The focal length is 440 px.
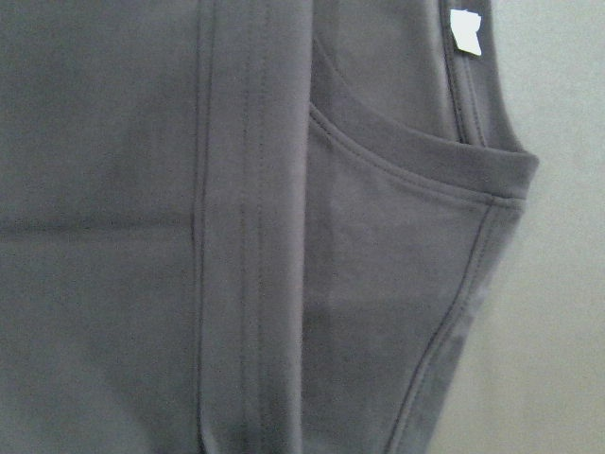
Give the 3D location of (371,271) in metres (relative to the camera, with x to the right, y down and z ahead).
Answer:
(0.026, 0.018, 0.166)

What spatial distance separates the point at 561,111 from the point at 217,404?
7.14 inches

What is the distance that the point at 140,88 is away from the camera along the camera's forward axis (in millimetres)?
163

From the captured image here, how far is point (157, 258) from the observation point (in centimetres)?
15.8

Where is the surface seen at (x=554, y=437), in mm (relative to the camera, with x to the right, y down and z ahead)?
(97, 82, 169)

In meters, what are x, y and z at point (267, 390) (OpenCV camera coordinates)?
(-0.013, 0.057, 0.152)

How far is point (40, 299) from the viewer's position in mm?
152

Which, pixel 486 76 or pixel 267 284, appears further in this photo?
pixel 486 76

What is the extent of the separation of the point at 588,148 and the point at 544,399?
10.5cm

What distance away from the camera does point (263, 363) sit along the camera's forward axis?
15.3cm

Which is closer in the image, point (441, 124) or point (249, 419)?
point (249, 419)

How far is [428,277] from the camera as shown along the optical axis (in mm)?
168

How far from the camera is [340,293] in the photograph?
16.4 centimetres

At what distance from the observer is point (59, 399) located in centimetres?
14.8

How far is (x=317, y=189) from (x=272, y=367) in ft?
0.219

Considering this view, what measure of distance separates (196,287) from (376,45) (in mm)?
119

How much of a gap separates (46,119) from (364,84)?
12.0 centimetres

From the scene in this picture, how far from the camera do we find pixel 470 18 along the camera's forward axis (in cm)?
18.4

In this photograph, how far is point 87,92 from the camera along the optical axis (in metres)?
0.161

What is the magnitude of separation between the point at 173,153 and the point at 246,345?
7.5 centimetres
